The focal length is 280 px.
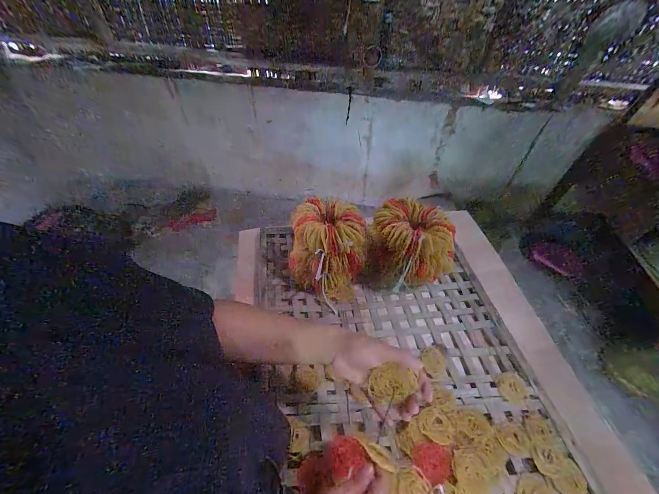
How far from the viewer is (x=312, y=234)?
0.636 metres

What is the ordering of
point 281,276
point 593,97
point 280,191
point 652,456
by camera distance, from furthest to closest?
point 280,191 → point 593,97 → point 652,456 → point 281,276

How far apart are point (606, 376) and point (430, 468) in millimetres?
1337

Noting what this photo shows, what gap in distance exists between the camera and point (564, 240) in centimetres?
151.7

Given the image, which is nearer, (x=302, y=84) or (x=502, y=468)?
(x=502, y=468)

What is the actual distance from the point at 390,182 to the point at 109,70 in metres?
1.586

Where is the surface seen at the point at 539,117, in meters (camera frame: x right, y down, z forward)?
(1.031, -0.639, 1.388)

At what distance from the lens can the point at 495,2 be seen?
106.4cm

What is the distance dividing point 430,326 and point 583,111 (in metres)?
1.419

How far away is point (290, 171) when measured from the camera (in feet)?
6.098

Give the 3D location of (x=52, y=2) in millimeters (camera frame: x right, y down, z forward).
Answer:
(-1123, -989, 1142)

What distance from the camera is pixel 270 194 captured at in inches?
78.50

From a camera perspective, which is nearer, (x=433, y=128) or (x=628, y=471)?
(x=628, y=471)

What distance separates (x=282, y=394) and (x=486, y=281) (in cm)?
62.8

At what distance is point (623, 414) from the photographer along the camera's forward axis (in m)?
1.202

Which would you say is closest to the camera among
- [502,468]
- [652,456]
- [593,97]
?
[502,468]

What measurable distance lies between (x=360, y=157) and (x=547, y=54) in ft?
3.069

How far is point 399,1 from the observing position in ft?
3.417

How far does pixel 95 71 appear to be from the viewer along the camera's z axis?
134.5 centimetres

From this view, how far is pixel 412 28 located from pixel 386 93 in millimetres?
276

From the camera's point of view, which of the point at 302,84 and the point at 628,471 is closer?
the point at 628,471

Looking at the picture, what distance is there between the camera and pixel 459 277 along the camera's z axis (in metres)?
0.783

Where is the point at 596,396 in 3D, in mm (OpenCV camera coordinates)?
(1212, 680, 1284)
